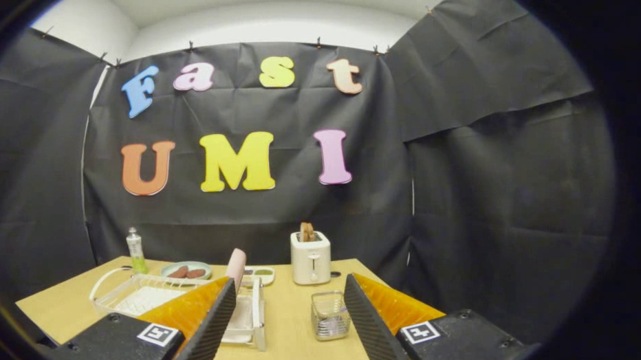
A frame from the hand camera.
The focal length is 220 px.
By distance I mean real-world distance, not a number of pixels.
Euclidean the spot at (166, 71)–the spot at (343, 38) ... 1128 mm
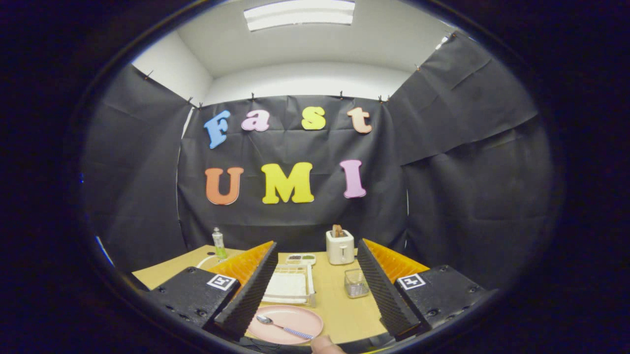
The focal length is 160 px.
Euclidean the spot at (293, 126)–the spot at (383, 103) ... 881 mm
